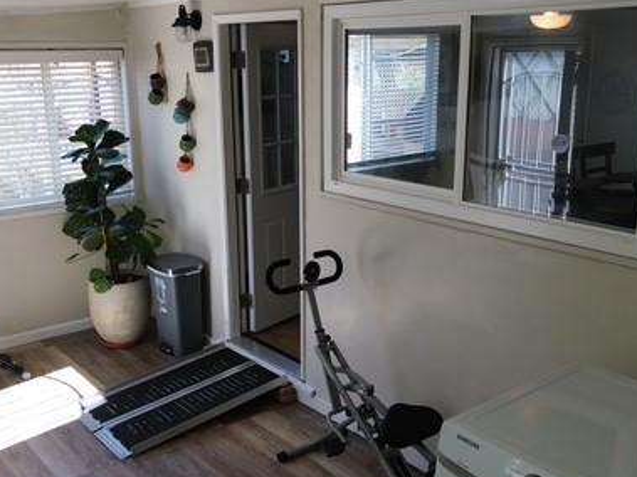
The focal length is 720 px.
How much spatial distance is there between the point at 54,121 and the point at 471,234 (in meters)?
3.22

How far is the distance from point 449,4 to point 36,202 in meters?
3.28

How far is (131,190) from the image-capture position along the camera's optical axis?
540 centimetres

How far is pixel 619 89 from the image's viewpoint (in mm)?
2557

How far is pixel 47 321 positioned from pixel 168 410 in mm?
1664

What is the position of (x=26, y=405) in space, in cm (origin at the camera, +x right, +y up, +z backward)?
(-171, -98, -419)

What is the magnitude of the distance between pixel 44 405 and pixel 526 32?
3.29m

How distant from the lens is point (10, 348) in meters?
4.97

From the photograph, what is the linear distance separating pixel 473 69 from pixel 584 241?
2.86 ft

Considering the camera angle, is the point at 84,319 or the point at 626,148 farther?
the point at 84,319

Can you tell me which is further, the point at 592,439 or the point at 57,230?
the point at 57,230

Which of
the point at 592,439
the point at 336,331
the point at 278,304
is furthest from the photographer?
the point at 278,304

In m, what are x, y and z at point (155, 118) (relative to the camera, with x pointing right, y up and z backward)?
(-1.14, 0.84, -5.07)

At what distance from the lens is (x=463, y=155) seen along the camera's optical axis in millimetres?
3111

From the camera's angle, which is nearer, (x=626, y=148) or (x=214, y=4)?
(x=626, y=148)

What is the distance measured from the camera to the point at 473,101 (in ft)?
10.1

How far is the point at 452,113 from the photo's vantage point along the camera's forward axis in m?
3.23

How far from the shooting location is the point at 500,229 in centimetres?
292

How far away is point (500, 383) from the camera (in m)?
3.01

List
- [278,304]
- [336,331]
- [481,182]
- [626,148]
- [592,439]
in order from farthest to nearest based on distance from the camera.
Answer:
[278,304]
[336,331]
[481,182]
[626,148]
[592,439]

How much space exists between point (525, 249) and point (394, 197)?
773mm

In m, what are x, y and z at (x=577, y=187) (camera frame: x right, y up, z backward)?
(0.98, 0.19, -2.76)

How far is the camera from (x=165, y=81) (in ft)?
16.0
